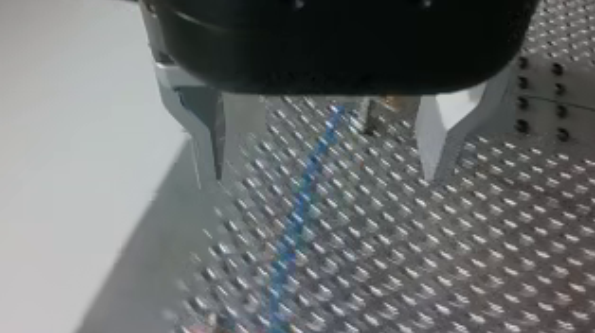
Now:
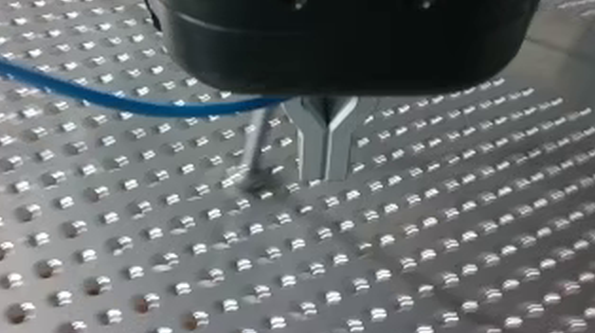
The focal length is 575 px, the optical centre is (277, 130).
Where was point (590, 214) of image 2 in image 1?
out of view
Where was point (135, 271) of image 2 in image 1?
out of view
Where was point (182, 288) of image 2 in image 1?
out of view
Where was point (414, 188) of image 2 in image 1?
out of view
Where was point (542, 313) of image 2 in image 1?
out of view
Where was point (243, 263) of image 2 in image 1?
out of view
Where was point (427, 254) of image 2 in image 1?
out of view
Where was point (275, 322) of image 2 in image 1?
out of view
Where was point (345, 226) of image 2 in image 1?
out of view
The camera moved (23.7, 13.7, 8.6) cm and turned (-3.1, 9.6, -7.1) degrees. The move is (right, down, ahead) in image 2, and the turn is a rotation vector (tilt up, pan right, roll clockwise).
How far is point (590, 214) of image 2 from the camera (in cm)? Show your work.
Same point in image 1: out of view, so can't triangulate
Depth by eye ≈ 31.2 cm
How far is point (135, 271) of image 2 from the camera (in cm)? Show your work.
Same point in image 1: out of view, so can't triangulate
Depth by eye ≈ 23.2 cm
